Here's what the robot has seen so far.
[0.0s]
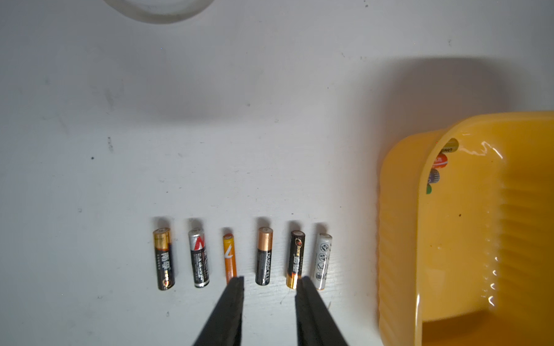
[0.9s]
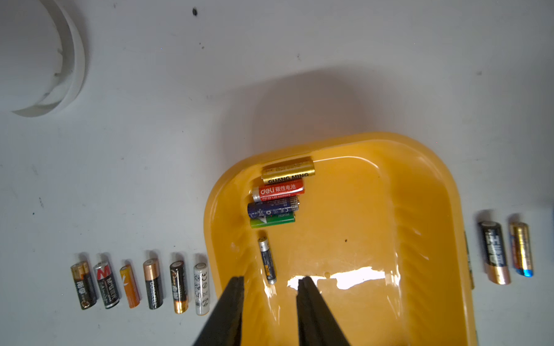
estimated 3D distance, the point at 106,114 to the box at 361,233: 0.28 m.
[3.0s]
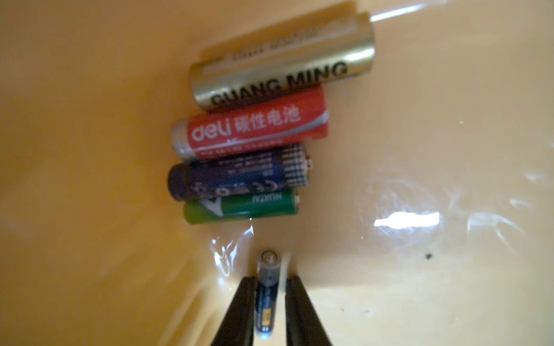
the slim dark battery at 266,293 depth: 0.09 m.
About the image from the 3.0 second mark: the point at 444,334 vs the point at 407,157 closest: The point at 407,157.
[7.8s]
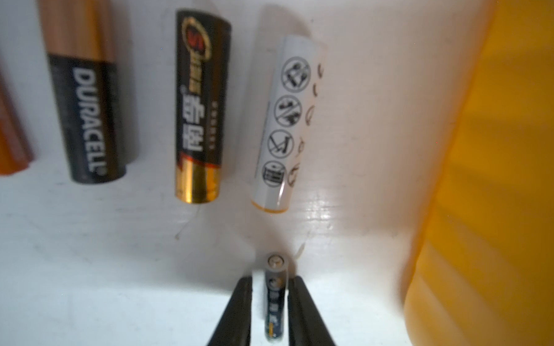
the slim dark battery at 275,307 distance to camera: 0.09 m.
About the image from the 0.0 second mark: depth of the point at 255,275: 0.21 m.
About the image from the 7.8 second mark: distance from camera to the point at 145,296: 0.09 m.
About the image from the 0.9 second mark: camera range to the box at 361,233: 0.20 m.
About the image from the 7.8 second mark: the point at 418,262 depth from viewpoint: 0.09 m.
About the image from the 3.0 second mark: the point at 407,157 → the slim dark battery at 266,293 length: 0.07 m.
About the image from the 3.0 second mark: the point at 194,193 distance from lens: 0.07 m.
